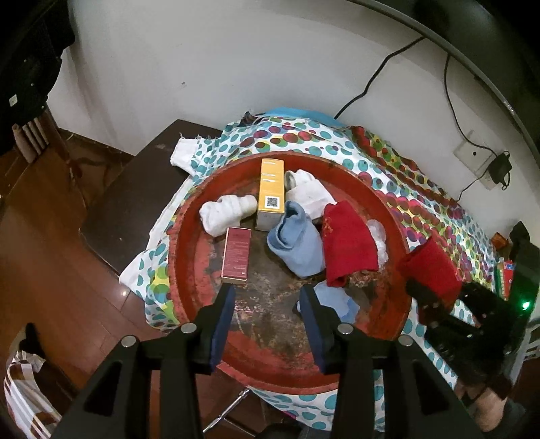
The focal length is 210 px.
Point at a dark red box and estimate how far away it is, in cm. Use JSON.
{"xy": [237, 239], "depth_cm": 23.6}
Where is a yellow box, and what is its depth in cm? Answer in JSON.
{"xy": [270, 209], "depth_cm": 23.5}
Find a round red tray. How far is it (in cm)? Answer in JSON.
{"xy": [267, 354], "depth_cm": 20.9}
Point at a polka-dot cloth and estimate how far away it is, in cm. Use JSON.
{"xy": [421, 206], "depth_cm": 33.8}
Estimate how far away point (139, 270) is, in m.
0.35
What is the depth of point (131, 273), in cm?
35.2
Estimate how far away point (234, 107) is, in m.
0.49
